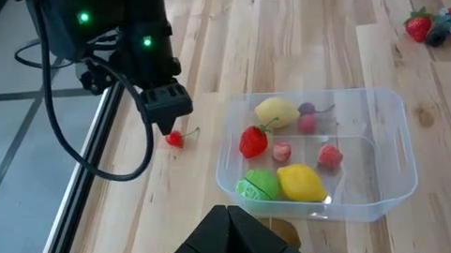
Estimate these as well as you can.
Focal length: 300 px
Measuring sideways from the lemon, which edge of the frame, right or left, could a ruler reach only in the longest distance?
Answer:
Left.
Turn this picture through a half turn: is the lemon then on the right or left of it?
Answer:
Left.
